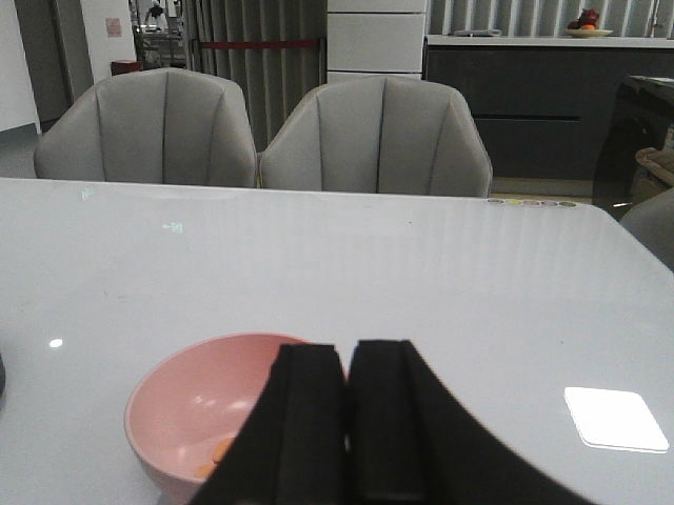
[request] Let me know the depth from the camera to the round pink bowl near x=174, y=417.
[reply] It's 34 cm away.
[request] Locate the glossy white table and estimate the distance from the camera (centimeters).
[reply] x=421, y=275, 60 cm
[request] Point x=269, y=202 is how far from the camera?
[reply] 85 cm, roughly.
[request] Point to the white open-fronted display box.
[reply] I can't see the white open-fronted display box here.
